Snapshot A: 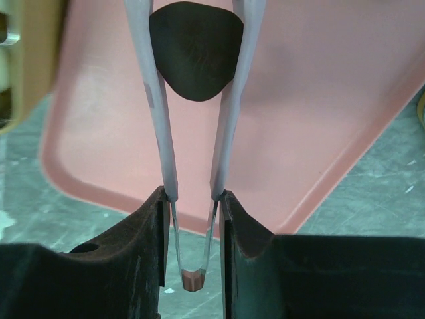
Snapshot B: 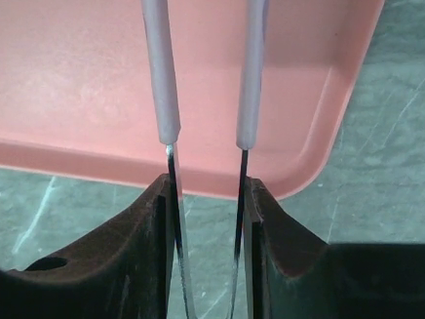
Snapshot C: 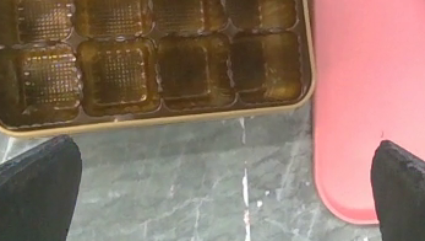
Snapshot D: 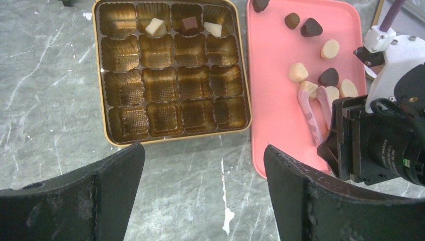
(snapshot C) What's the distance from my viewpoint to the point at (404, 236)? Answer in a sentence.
I'd say 11.6 centimetres.
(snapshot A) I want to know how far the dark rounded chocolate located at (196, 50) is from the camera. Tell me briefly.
Looks like 8.9 centimetres.
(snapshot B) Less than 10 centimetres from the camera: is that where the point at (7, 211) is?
no
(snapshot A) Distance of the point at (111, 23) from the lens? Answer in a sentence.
That's 16.9 centimetres.
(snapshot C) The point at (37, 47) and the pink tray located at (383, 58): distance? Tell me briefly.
Around 23.3 centimetres, point to point.
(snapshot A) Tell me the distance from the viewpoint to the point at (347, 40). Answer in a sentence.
I'd say 18.7 centimetres.
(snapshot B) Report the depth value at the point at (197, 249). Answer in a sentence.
It's about 26.3 centimetres away.
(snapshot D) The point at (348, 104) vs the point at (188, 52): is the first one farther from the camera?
no
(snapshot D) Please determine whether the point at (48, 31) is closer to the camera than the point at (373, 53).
no
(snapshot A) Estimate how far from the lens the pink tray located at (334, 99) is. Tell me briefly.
20.9 centimetres.
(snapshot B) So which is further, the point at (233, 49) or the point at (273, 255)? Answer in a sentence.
The point at (233, 49) is farther.
